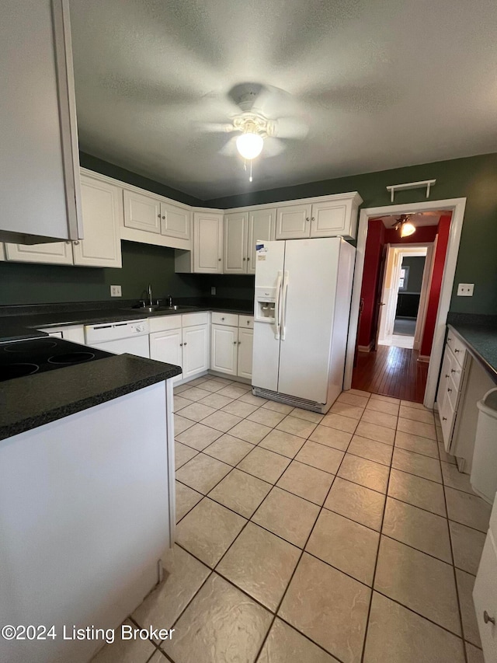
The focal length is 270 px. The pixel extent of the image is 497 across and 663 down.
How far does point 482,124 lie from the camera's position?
2029mm

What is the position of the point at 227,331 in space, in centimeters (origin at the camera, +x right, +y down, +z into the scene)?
(-26, 0, 339)

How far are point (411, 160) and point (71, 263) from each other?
3.31m

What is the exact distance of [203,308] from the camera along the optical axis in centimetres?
347

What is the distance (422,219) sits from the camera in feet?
15.5

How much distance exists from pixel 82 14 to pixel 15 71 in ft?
3.25

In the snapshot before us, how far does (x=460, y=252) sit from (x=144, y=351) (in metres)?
3.25

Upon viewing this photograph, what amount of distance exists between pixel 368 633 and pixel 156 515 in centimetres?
91

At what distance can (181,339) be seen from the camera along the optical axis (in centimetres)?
315

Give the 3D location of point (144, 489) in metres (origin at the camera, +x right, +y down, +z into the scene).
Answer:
(-0.39, 0.58, 1.01)

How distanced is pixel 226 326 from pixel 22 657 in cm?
285

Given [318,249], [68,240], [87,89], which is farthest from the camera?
[318,249]

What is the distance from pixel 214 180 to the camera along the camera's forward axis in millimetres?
3314

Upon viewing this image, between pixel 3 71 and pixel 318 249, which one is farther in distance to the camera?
pixel 318 249

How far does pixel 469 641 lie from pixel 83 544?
1.42 meters

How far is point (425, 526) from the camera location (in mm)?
1485

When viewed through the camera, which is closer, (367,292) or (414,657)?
(414,657)

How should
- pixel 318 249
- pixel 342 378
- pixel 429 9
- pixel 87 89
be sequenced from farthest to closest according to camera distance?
pixel 342 378
pixel 318 249
pixel 87 89
pixel 429 9

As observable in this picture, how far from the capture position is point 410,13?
4.03 ft

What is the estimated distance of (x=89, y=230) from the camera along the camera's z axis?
247cm

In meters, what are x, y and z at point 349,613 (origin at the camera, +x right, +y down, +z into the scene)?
(0.40, 1.12, 1.09)

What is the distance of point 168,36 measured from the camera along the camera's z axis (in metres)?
1.38

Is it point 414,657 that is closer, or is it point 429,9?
point 414,657
